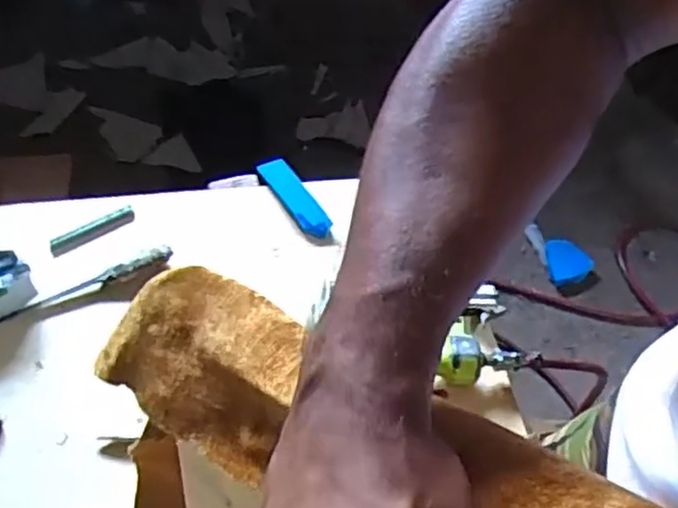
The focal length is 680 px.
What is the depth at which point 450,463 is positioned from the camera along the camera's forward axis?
252 millimetres

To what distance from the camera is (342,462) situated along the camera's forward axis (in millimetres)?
235

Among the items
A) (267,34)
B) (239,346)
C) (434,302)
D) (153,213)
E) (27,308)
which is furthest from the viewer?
(267,34)

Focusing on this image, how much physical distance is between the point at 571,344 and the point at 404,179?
119.7 cm

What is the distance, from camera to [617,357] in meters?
1.360

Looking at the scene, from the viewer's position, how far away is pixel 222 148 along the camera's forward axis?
163.5 centimetres

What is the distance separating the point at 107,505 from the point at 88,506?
0.74 inches

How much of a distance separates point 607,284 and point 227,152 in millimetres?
909

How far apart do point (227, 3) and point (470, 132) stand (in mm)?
1666

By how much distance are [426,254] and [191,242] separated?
2.100ft

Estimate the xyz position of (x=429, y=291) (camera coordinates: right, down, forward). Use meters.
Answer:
(0.034, 0.014, 0.251)

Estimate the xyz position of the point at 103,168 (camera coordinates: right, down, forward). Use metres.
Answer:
(-0.520, -0.189, 1.501)

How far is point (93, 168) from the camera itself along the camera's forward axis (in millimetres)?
1509

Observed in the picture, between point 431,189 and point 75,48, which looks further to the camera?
point 75,48

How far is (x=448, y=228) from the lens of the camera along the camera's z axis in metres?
0.259

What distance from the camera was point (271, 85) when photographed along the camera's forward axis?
1744 millimetres

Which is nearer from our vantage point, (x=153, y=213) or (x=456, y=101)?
(x=456, y=101)

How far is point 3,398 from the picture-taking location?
727 mm

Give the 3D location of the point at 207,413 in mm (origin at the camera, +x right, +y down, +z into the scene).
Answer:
(-68, 83, 352)

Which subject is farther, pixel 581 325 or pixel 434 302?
pixel 581 325

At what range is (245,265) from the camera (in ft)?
2.807

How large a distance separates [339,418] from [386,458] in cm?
2.2

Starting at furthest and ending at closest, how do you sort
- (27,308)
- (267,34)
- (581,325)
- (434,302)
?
(267,34), (581,325), (27,308), (434,302)
